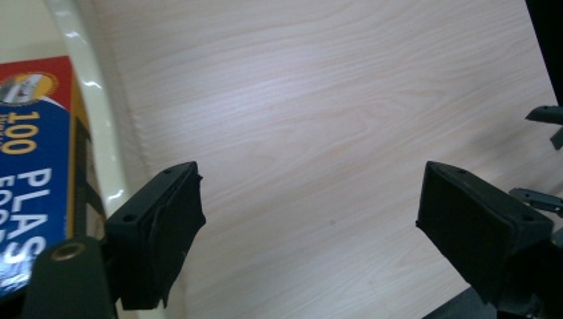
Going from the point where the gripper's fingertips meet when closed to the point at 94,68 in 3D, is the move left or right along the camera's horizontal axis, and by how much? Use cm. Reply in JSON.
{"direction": "left", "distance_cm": 9.7}

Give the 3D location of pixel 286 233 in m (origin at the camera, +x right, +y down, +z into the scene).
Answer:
(0.004, 0.076, 0.298)

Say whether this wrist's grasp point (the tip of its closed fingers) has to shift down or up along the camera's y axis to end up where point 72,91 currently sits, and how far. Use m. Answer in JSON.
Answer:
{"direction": "up", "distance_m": 0.053}

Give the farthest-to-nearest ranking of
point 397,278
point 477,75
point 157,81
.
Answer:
point 477,75 > point 397,278 > point 157,81

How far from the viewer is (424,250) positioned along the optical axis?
0.344 m

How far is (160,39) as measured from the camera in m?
0.272

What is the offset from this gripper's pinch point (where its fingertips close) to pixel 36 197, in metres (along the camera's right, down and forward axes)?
(-0.130, 0.011, 0.027)

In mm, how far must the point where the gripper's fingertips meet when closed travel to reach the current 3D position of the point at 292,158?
190

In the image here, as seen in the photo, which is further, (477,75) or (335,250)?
(477,75)

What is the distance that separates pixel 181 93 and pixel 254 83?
0.073 meters

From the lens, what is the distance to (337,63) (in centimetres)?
32.3

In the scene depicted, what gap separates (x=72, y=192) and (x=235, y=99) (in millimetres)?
174

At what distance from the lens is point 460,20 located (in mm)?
373

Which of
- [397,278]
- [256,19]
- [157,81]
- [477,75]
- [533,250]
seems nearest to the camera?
[533,250]

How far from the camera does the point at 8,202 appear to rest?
137 mm

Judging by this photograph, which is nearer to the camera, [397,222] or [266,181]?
[266,181]

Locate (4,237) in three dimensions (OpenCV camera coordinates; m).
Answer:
(-0.123, 0.034, 0.127)

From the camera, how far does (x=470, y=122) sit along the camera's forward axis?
371 millimetres

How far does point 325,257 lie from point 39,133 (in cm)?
26.5

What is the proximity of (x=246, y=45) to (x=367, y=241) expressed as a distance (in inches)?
9.77

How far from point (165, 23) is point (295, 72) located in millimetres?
136

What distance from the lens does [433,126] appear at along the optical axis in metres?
0.355

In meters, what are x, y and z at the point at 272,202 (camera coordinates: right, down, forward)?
(-0.009, 0.044, 0.296)

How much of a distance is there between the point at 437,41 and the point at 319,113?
191 mm

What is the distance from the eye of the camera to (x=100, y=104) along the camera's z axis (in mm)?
133

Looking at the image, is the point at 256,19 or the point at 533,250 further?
the point at 256,19

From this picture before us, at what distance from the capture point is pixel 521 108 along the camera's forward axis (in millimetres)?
397
